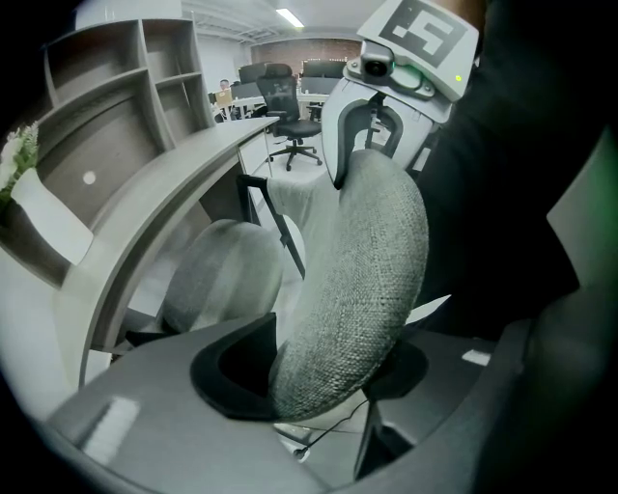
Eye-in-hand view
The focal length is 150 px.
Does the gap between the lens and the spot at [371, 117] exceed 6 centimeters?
Yes
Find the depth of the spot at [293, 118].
144.2 centimeters
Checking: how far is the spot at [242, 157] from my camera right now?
45.8 centimeters
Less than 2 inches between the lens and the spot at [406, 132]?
No
